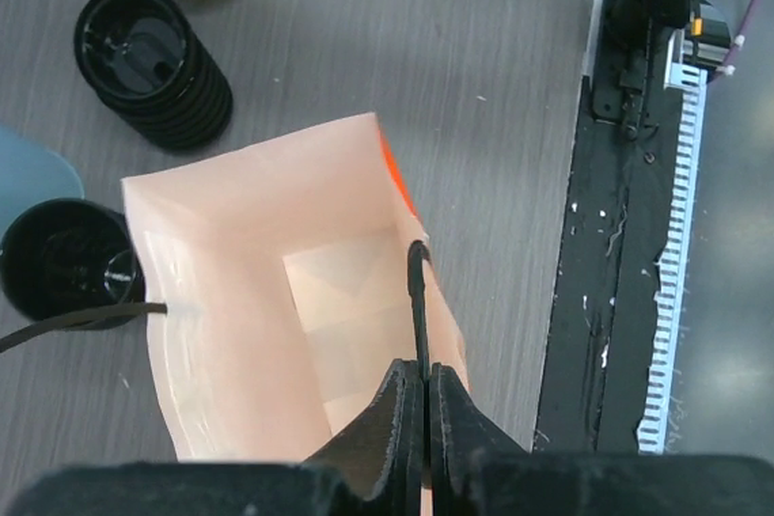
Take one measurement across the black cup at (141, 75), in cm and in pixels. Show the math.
True span ≈ 8.5 cm
Opposite edges: (103, 101), (197, 39)
Span in pixels = √((197 - 103)² + (101 - 39)²) = 113 px
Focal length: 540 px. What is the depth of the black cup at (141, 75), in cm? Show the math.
Distance from the camera = focal length · true span / span in pixels = 540 · 8.5 / 113 = 40.6 cm
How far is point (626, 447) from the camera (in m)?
0.508
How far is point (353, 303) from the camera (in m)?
0.463
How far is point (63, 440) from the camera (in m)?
0.463
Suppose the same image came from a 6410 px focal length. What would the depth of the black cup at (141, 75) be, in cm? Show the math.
Distance from the camera = focal length · true span / span in pixels = 6410 · 8.5 / 113 = 482.2 cm
